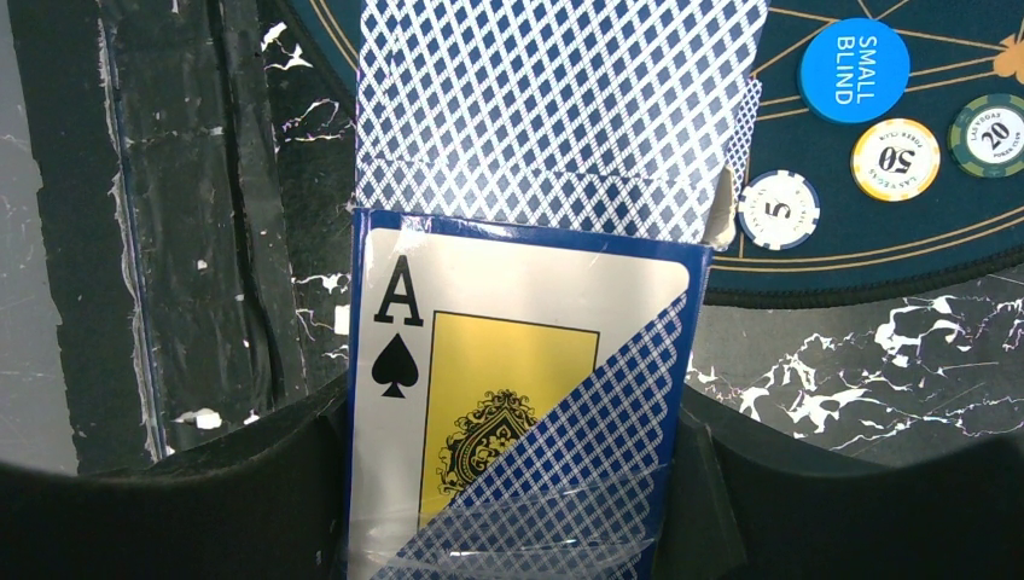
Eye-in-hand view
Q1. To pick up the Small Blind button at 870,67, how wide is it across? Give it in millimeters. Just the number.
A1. 52

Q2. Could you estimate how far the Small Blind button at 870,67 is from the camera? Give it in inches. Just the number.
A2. 9.9

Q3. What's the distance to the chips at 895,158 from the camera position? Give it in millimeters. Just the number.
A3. 255

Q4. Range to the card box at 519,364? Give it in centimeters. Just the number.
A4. 9.6

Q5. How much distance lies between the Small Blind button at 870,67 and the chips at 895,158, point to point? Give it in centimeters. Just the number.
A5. 4.6

